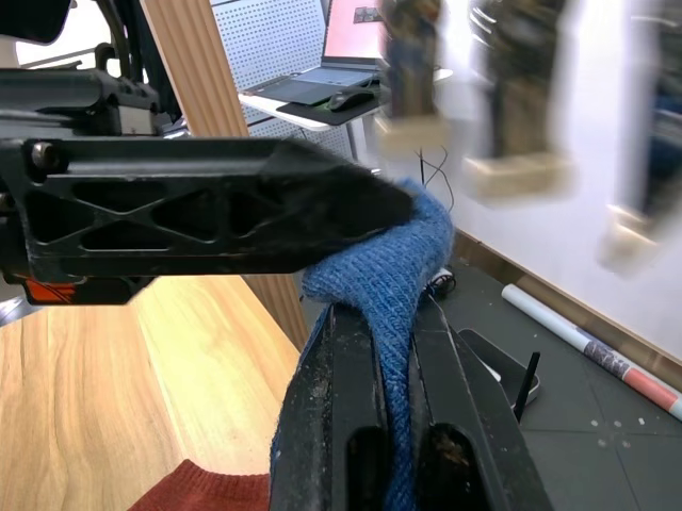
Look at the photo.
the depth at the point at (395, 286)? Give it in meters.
about 0.076m
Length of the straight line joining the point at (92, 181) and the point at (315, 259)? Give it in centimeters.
about 4.5cm
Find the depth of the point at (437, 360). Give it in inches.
about 2.6in
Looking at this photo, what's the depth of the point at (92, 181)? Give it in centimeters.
about 7.7cm
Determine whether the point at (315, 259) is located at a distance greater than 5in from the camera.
nope
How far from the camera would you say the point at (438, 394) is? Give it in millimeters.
about 61mm
